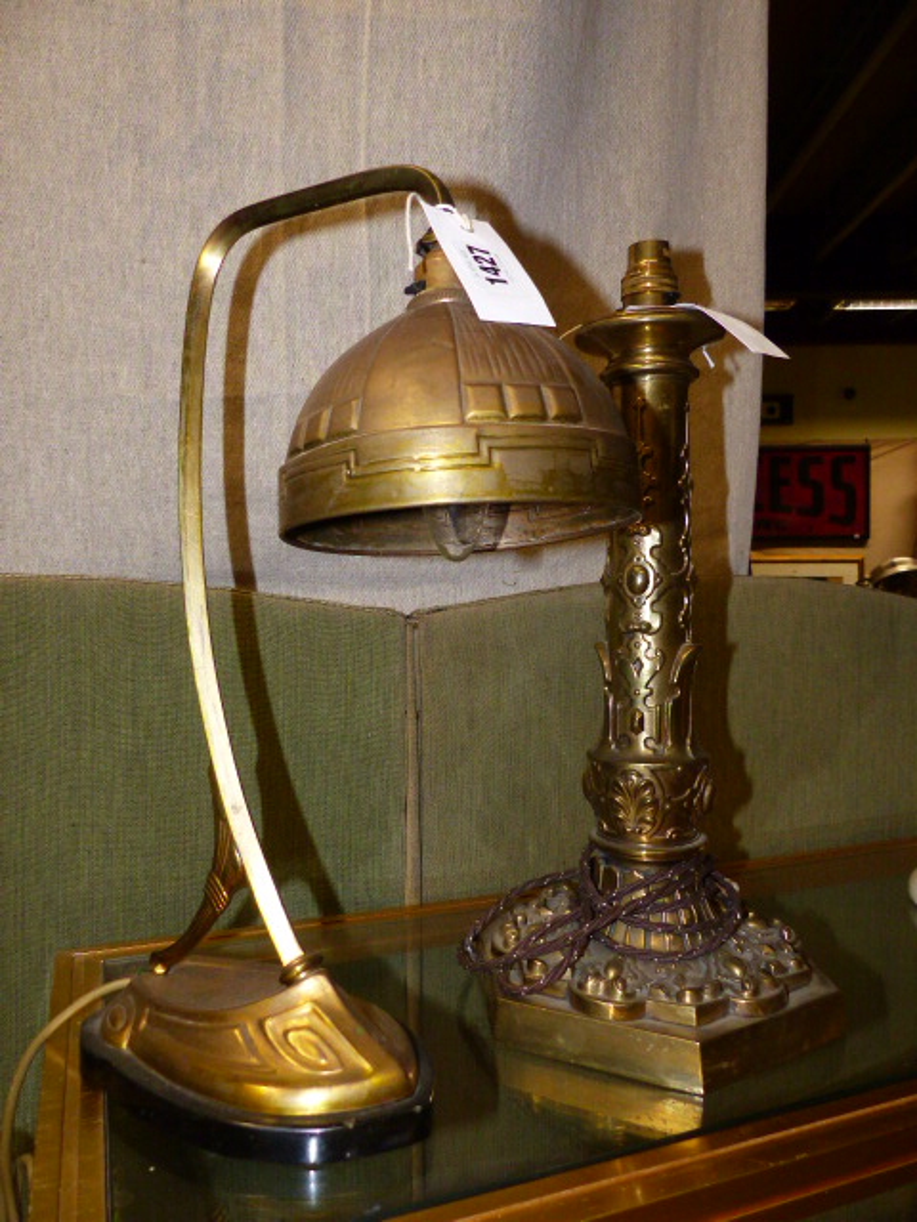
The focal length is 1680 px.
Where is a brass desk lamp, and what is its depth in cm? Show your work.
Position in the image: (350, 487)
Edges: (228, 1152), (449, 197)
Size in pixels = √((449 − 228)² + (1152 − 197)²) = 980 px
True size ≈ 40.4 cm
Depth = focal length × true size / size in pixels = 1680 × 40.4 / 980 = 69.3 cm
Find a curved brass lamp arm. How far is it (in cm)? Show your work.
Position in the image: (195, 493)
Edges: (281, 195), (281, 957)
Size in pixels = 957 − 195 = 762 px
True size ≈ 33.8 cm
Depth = focal length × true size / size in pixels = 1680 × 33.8 / 762 = 74.5 cm
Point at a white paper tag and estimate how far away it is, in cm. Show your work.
Position in the image: (488, 270)
Edges: (421, 199), (537, 325)
Size in pixels = √((537 − 421)² + (325 − 199)²) = 171 px
True size ≈ 7.3 cm
Depth = focal length × true size / size in pixels = 1680 × 7.3 / 171 = 71.7 cm
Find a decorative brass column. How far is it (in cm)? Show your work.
Position in the image: (652, 797)
Edges: (646, 241), (658, 1083)
Size in pixels = √((658 − 646)² + (1083 − 241)²) = 842 px
True size ≈ 40.7 cm
Depth = focal length × true size / size in pixels = 1680 × 40.7 / 842 = 81.2 cm
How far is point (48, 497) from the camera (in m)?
1.02
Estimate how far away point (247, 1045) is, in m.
0.70
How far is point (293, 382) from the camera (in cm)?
107.2
